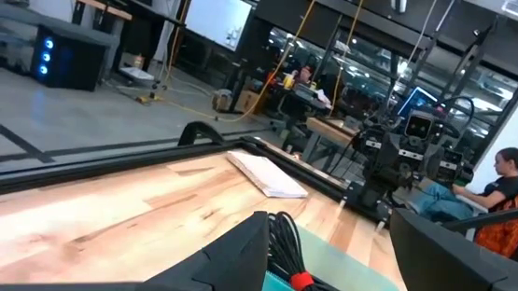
Prompt: What move in the plane at right angles to the fingers makes the tool tip face the tray at pixel [374, 289] head-on? No need to be exact. Reply in plain English.
Response: Shift 82 millimeters right and 217 millimeters down.

